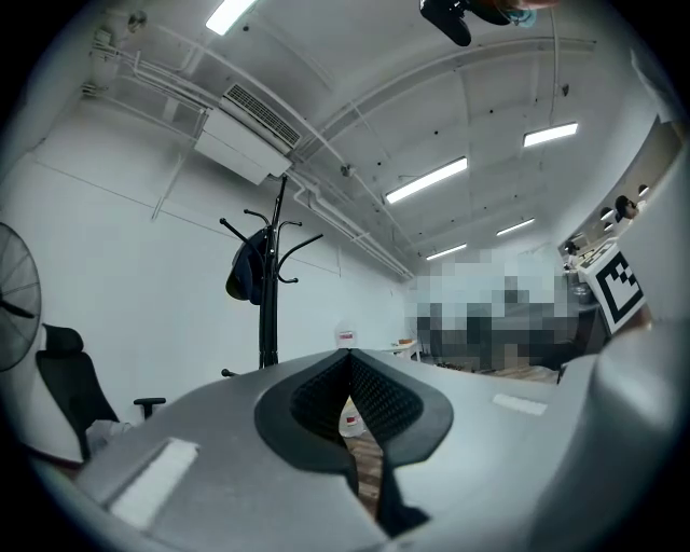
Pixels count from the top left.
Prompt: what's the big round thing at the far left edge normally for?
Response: Blowing air to cool people

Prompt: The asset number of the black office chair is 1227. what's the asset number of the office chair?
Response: The office chair's asset number is 1227.

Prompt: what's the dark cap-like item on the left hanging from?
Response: It's hanging from the black coat rack.

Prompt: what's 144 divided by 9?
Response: 144 divided by 9 is 16.

Prompt: What's the camera's distance to the spot at pixel (217,154)?
Response: The depth is 112 centimetres.

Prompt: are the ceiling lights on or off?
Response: The ceiling lights are on.

